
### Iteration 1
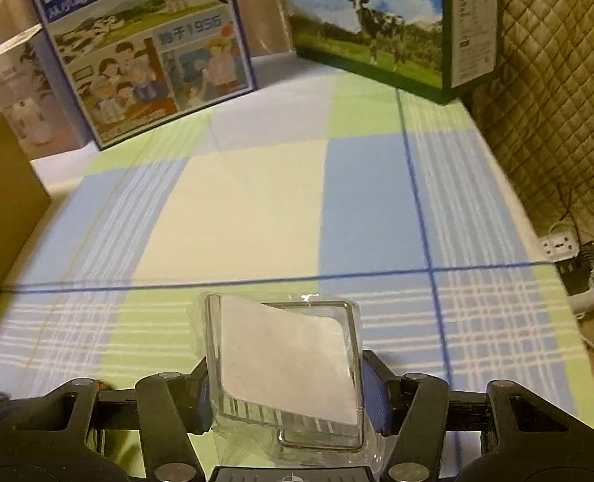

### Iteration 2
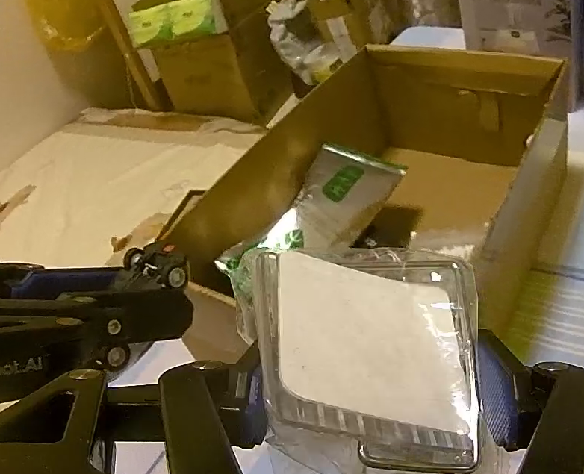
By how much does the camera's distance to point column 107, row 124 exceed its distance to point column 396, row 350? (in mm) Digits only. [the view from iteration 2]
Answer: 1449
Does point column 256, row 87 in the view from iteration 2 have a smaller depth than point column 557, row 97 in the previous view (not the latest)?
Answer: no
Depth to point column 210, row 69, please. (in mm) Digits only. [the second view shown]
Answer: 1301
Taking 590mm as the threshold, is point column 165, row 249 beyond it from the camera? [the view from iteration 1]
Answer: no
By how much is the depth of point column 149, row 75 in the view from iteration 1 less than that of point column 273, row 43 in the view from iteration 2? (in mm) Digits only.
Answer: 832
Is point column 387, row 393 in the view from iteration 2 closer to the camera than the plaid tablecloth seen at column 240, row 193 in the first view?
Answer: yes
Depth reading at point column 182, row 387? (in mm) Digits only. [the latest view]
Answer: 92
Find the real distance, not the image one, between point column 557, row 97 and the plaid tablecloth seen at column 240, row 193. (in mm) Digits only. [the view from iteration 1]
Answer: 528
